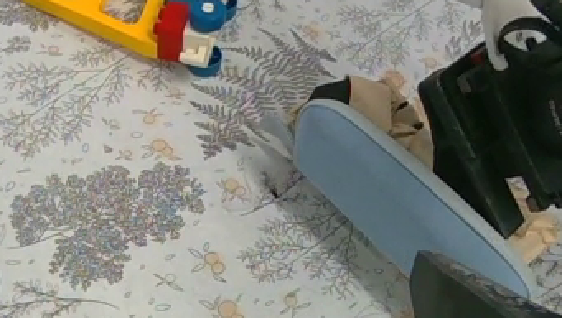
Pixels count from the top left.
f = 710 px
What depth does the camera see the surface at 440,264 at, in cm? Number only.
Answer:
13.8
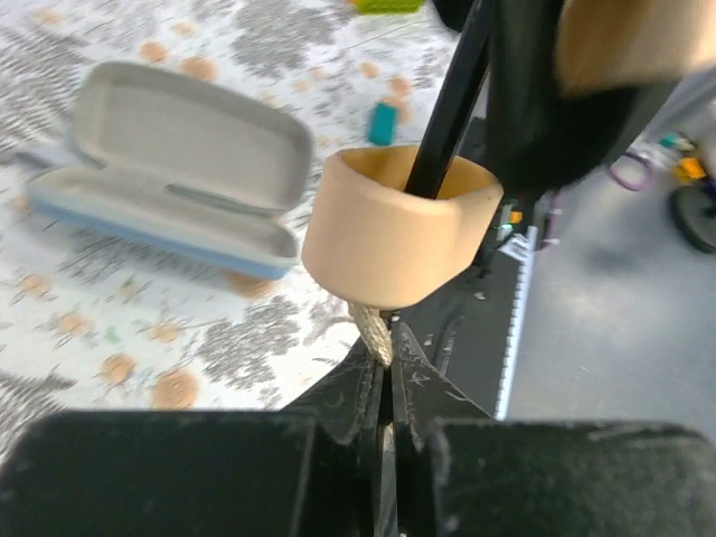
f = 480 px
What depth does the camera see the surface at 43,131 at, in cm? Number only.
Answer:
37.9
